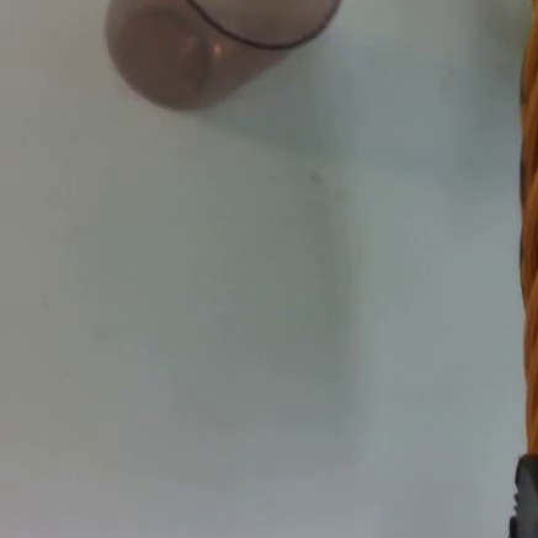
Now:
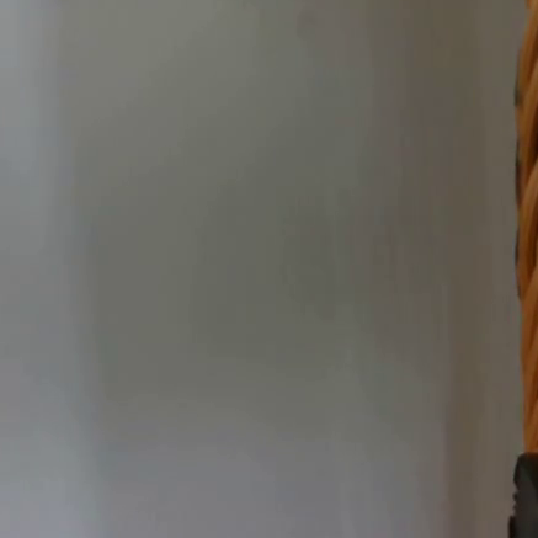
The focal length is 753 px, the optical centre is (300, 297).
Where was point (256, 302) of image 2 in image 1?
[307, 319]
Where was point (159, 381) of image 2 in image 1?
[264, 347]
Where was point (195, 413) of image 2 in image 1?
[278, 365]
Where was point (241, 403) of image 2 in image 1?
[298, 365]
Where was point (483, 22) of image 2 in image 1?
[411, 208]
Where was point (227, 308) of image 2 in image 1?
[294, 320]
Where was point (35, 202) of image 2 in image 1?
[223, 265]
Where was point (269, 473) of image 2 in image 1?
[309, 401]
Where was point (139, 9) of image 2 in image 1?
[267, 194]
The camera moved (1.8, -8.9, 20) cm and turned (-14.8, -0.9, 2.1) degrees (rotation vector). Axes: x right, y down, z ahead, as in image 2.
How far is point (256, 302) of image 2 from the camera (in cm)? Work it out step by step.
Match in image 1: (307, 319)
Lens distortion: small
Without the rotation = (307, 319) rotated by (14.8, 0.9, -2.1) degrees = (316, 121)
Shift in y = 121 - 302 = -181 px
Pixels from centre = 121 - 297 = -176 px
Depth = (focal length · move down - pixels from centre · move ahead) / shift = (753 · (-8.9) - (-176) · 20) / (-181) = (-6701.7 - (-3520)) / (-181) = -3181.7 / (-181) = 17.6 cm
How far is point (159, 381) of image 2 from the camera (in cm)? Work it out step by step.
Match in image 1: (264, 347)
Lens distortion: small
Without the rotation = (264, 347) rotated by (14.8, 0.9, -2.1) degrees = (274, 152)
Shift in y = 152 - 381 = -229 px
Pixels from centre = 152 - 297 = -145 px
Depth = (focal length · move down - pixels from centre · move ahead) / shift = (753 · (-8.9) - (-145) · 20) / (-229) = (-6701.7 - (-2900)) / (-229) = -3801.7 / (-229) = 16.6 cm
